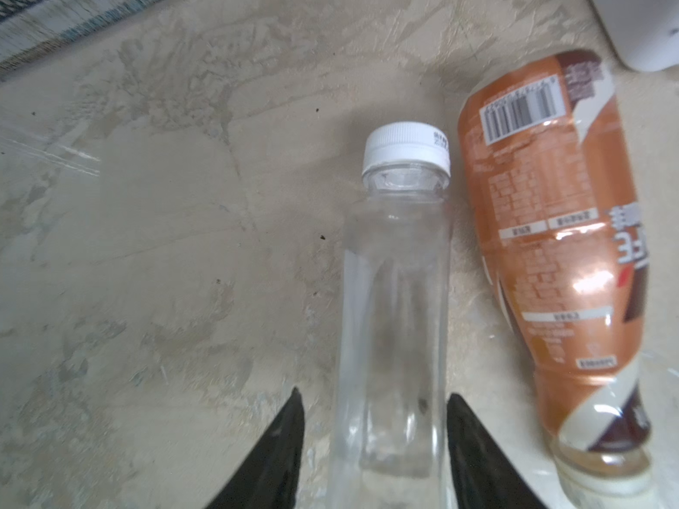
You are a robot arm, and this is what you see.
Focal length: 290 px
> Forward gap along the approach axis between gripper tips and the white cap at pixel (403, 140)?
approximately 0.064 m
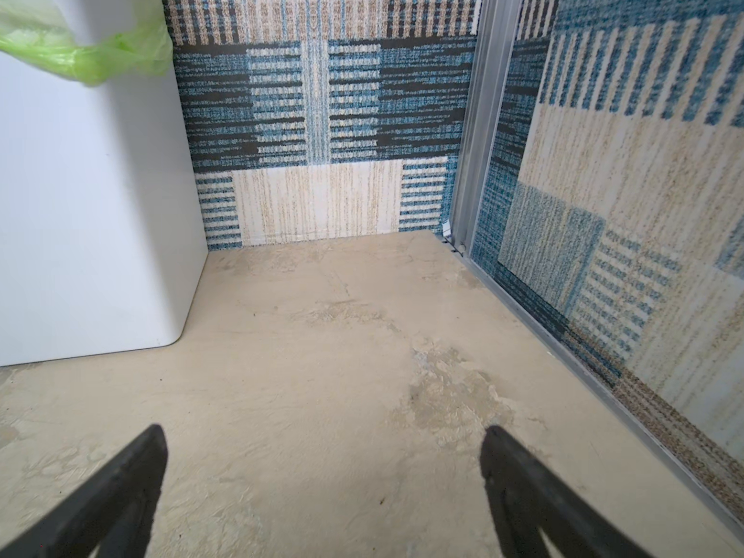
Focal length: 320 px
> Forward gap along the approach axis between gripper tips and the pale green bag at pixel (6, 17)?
approximately 0.159 m
